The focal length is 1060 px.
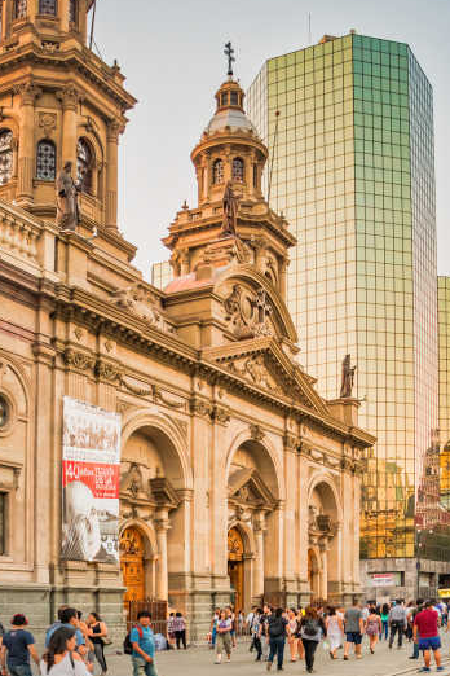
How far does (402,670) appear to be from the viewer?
26524mm

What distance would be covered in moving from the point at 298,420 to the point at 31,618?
25.0 m

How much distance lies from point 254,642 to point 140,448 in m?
10.9

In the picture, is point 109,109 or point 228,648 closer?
point 228,648

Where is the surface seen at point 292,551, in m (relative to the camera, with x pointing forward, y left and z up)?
(52.17, -3.32, -10.41)

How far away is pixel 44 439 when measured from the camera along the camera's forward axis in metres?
32.6

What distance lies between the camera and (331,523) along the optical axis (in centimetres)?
5998

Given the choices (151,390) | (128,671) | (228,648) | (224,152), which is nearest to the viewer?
(128,671)

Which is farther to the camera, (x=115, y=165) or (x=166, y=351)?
(x=115, y=165)

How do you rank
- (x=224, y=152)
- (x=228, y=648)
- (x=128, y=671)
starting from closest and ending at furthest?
(x=128, y=671)
(x=228, y=648)
(x=224, y=152)

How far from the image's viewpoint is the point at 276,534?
50.8 meters

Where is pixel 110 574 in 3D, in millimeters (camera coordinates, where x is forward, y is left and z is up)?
(34759, 3746, -7722)

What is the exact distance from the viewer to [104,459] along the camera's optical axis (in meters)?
35.0

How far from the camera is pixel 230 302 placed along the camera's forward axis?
1887 inches

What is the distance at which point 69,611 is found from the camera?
12459mm

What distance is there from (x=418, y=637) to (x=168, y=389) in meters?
16.7

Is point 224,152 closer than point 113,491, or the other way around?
point 113,491

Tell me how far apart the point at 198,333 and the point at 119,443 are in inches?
385

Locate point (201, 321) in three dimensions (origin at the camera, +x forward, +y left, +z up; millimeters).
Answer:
(44866, 1010, 681)

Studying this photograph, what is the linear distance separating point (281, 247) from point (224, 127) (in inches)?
347

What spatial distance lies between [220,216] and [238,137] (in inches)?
213

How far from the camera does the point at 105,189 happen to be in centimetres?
4755

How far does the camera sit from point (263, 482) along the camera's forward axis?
50.5 metres
